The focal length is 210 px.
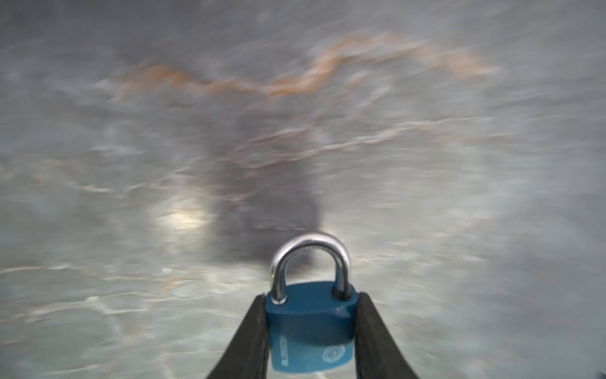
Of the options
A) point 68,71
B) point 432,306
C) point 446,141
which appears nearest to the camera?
point 68,71

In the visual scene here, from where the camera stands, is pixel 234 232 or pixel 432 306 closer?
pixel 234 232

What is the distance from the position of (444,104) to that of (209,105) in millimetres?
116

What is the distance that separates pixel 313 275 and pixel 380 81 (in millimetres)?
104

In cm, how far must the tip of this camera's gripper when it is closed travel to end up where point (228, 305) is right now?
5.0

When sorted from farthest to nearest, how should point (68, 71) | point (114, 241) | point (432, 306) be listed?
point (432, 306) → point (114, 241) → point (68, 71)

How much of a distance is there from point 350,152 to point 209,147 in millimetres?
66

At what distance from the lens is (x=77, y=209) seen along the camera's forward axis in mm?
86

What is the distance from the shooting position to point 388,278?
0.145 m

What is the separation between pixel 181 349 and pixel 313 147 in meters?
0.128

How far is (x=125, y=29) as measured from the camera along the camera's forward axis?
0.073 m

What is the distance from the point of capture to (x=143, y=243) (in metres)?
0.097

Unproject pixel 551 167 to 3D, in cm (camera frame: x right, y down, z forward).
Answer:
(17.4, -1.3, 15.1)

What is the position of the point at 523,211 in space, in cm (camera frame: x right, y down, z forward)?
(16.1, 1.7, 15.8)

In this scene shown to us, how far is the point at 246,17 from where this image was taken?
8.0 cm

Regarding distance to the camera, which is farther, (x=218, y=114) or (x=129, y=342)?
(x=129, y=342)

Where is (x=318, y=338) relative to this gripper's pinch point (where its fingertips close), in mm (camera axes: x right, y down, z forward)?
(6, 6, -8)

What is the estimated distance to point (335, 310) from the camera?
0.083 m

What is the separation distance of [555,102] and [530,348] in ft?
0.865

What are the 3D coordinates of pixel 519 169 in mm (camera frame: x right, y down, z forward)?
(143, -11, 143)

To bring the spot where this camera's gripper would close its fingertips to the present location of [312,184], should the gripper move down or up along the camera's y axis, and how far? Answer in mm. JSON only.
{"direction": "up", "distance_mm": 52}

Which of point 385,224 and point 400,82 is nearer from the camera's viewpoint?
point 400,82

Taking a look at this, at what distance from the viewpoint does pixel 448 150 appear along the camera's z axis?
12.4cm

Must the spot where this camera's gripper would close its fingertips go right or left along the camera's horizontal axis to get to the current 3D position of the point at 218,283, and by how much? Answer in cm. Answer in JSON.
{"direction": "left", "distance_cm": 4.6}

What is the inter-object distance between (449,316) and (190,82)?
0.235 meters

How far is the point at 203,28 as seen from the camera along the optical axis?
78 millimetres

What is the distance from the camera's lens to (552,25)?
0.115 m
